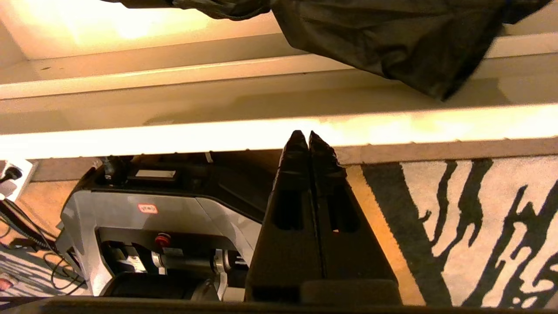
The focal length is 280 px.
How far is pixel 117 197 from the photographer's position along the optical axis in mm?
467

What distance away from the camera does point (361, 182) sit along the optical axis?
690 mm

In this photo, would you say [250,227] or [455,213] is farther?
[455,213]

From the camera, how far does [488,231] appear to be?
28.78 inches

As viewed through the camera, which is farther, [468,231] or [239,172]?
[468,231]

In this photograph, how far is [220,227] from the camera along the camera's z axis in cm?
47.1

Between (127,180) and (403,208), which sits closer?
(127,180)

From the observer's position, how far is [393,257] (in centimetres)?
84.8

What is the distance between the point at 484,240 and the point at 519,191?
17.9 cm

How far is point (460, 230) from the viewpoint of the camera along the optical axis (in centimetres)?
74.4

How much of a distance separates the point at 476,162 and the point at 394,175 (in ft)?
0.574

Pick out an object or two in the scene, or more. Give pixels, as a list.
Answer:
- umbrella (392, 39)

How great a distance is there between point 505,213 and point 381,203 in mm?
302

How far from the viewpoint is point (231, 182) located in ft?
1.605

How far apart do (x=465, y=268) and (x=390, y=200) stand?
0.380 meters

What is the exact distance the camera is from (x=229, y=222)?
0.463 metres

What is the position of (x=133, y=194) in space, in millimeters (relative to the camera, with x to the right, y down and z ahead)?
(-240, 60, 459)

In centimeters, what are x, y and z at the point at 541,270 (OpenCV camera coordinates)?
(74.4, 31.9, 79.4)
